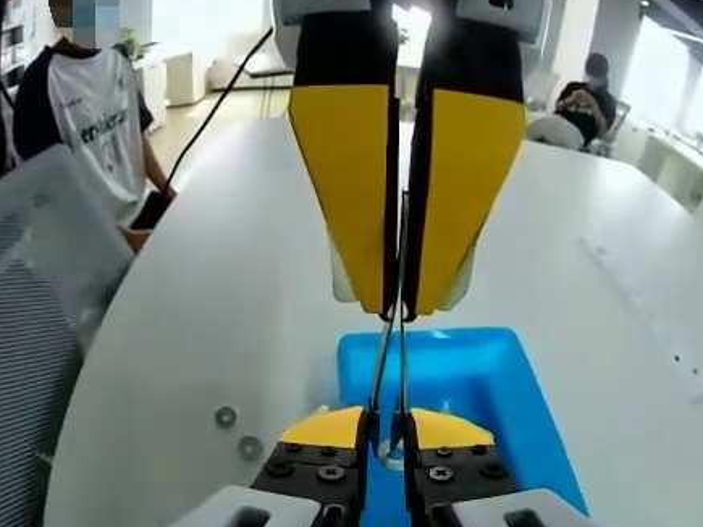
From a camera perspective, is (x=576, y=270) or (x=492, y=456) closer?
(x=492, y=456)

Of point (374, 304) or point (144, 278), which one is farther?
point (144, 278)

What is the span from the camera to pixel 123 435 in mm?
181

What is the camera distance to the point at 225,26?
10.682 ft

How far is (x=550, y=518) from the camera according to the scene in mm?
42

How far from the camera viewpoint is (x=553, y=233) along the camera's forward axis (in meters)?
0.42

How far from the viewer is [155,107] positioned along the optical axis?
2.81 m

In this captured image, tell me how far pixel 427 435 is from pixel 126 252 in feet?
1.20

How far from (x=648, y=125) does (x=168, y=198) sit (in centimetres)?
340.1

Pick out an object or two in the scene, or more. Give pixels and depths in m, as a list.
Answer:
- container (482, 403): 0.222 m

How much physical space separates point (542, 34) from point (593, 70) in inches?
98.98

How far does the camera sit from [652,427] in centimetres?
18.6

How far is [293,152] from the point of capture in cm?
56.8

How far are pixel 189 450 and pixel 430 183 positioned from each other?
0.22 m

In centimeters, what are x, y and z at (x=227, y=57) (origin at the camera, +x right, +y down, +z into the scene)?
(-164.6, -255.8, 355.2)

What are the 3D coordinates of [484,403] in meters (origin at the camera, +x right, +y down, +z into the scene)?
(0.094, 0.103, 0.222)

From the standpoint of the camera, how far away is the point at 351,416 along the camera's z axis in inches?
3.92

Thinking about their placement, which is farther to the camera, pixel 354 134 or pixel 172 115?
pixel 172 115
